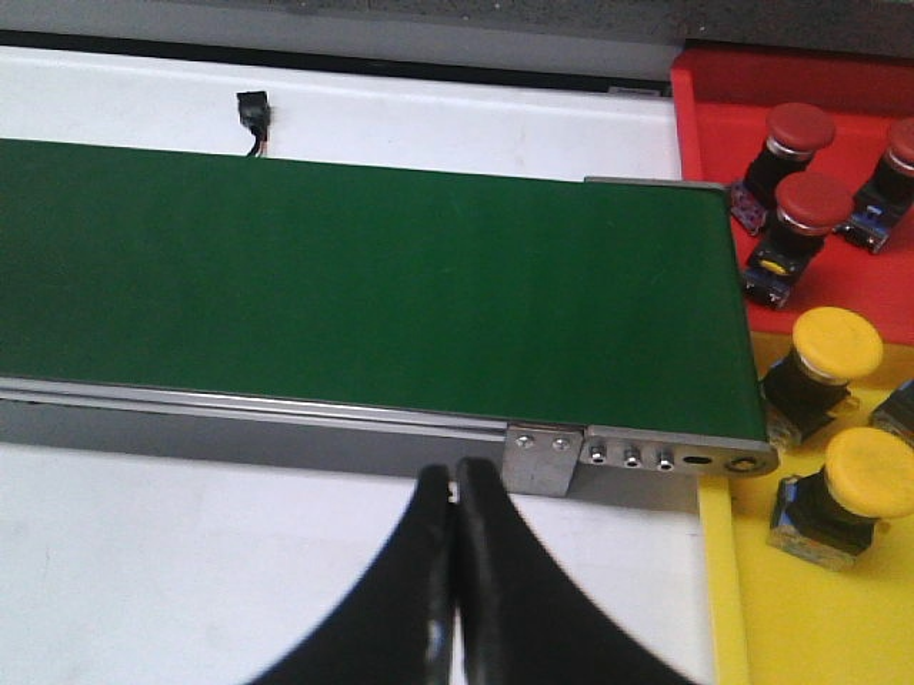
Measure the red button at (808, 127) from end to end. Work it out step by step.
True size ≈ 3.6 cm
Endpoints: (769, 127), (834, 127)
Size in pixels = 834 - 769 = 65 px
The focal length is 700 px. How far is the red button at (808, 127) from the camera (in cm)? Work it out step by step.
Depth = focal length * true size / size in pixels = 700 * 3.6 / 65 = 38.8 cm
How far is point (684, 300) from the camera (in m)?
0.34
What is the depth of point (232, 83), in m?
0.54
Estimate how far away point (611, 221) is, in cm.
36.6
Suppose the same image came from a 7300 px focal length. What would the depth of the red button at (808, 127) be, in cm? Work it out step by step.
Depth = focal length * true size / size in pixels = 7300 * 3.6 / 65 = 404.3 cm
